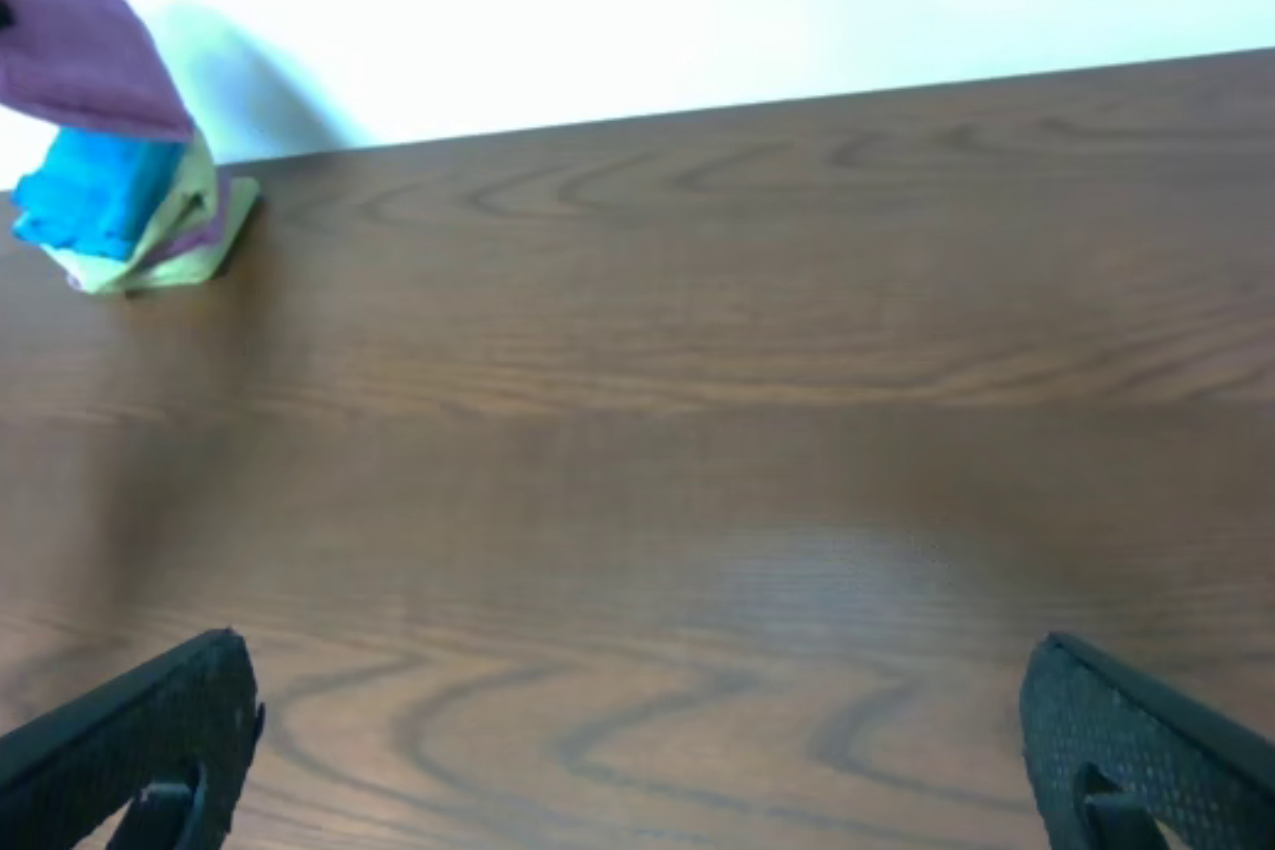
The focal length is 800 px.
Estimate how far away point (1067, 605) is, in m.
0.42
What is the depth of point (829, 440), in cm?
50.9
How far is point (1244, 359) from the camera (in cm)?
47.9
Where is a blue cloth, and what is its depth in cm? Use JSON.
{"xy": [92, 195], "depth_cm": 72.1}
